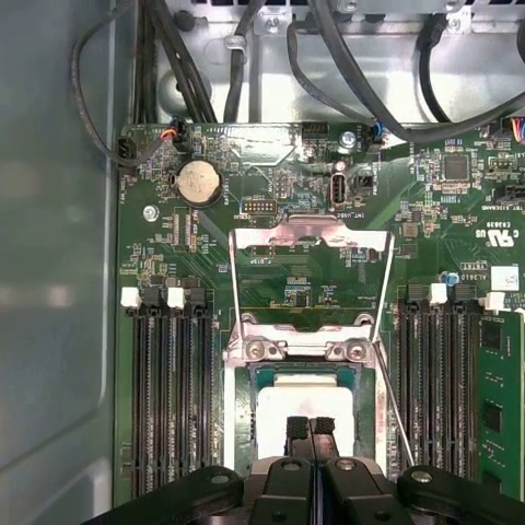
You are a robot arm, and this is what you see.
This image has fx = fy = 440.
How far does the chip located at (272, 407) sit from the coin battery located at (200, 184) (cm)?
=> 10.7
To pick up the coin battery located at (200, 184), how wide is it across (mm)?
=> 23
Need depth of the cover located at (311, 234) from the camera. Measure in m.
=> 0.199
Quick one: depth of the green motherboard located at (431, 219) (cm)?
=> 20.6
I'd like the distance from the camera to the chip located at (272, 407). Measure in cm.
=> 19.5
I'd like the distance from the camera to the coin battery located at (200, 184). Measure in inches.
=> 8.0
